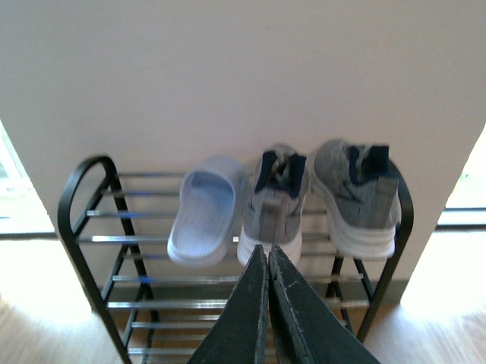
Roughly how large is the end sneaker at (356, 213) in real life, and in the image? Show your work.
Physical span ≈ 15.2 cm
Edges: (351, 145), (361, 259)
Span in the image = √((361 − 351)² + (259 − 145)²) = 114 px
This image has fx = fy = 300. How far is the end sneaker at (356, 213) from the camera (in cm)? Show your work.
Depth = focal length × physical span ÷ span in the image = 300 × 15.2 ÷ 114 = 40.0 cm
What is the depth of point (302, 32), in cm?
46.2
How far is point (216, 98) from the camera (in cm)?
51.8
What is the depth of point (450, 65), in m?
0.49
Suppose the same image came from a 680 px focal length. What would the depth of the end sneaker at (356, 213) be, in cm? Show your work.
Depth = focal length × physical span ÷ span in the image = 680 × 15.2 ÷ 114 = 90.7 cm
